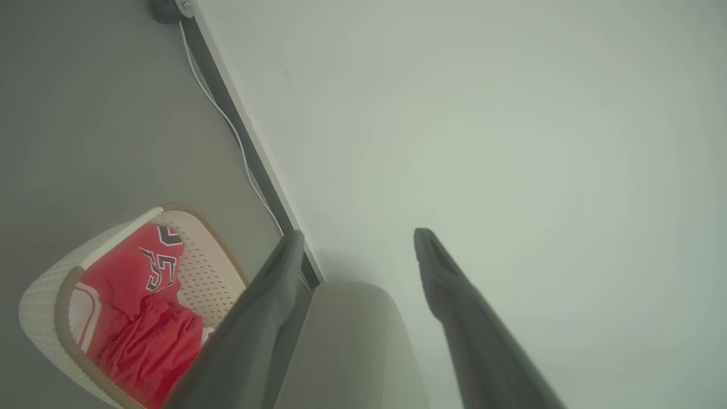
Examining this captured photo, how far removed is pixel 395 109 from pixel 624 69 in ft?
1.56

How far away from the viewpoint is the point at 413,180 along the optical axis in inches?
29.14

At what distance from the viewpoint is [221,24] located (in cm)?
60.4

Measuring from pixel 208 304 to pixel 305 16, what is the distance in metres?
0.62

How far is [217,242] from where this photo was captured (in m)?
0.44

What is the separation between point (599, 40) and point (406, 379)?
32.76 inches

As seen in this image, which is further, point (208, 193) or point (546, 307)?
point (546, 307)

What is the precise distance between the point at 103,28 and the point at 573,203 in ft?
3.51

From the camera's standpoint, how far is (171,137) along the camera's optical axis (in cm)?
55.6

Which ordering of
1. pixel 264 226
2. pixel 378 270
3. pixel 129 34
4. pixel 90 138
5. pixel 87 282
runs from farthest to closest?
1. pixel 378 270
2. pixel 264 226
3. pixel 129 34
4. pixel 90 138
5. pixel 87 282

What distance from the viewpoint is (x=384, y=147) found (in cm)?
70.4

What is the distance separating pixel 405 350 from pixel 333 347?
194mm

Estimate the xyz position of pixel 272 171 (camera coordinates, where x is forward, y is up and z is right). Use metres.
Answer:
(0.787, 0.132, -0.268)

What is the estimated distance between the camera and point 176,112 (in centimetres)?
57.5

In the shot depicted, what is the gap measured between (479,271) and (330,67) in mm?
719

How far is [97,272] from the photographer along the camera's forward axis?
1.075 ft

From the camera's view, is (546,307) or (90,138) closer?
(90,138)

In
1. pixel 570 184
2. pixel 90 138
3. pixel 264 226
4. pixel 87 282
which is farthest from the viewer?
pixel 264 226

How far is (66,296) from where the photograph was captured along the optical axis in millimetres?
237

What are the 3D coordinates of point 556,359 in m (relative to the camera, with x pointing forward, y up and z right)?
(1.050, -0.555, 0.741)

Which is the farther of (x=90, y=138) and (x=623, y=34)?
(x=623, y=34)

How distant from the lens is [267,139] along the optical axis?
0.74 m

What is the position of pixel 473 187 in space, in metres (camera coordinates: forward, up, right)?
(0.725, 0.078, 0.281)
